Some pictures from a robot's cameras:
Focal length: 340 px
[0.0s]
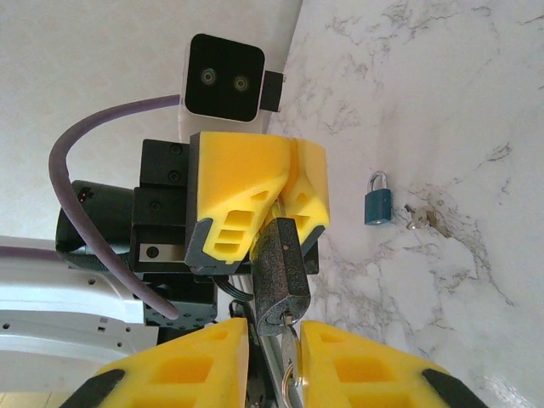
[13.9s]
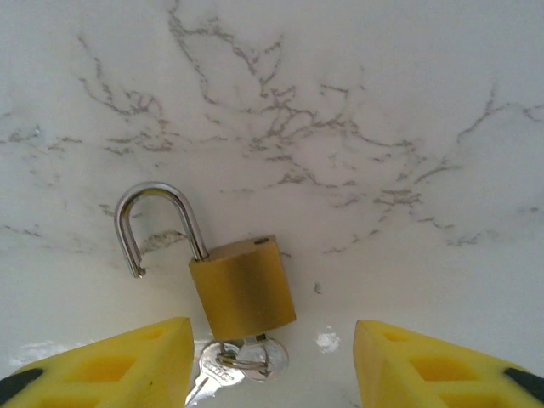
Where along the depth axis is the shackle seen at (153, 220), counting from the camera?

9 cm

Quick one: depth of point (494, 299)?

11 cm

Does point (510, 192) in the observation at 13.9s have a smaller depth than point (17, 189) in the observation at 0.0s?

Yes

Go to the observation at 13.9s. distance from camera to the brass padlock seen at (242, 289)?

9 cm

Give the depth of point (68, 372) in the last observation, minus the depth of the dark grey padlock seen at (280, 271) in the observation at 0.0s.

-4 cm

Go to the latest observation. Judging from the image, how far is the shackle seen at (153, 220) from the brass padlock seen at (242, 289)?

3 cm

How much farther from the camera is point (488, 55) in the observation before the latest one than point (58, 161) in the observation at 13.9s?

11 cm

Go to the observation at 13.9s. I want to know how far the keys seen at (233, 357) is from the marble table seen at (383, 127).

8 cm

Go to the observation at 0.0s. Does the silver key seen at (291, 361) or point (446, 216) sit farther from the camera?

Point (446, 216)

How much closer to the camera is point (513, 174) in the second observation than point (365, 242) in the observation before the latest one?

17 cm

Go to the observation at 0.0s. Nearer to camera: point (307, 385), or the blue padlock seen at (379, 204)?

Point (307, 385)

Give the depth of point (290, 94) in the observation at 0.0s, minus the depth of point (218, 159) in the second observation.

43 cm

